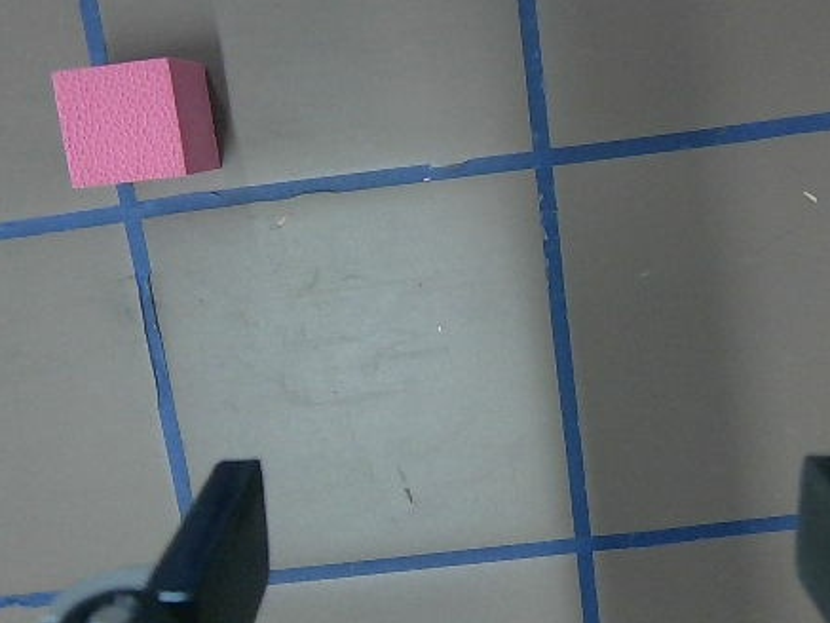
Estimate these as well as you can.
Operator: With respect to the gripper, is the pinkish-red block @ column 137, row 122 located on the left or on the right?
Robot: Left
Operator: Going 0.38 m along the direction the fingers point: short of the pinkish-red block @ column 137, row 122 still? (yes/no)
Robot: No
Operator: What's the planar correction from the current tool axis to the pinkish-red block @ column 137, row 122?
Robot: 0.183 m to the left; 0.045 m up
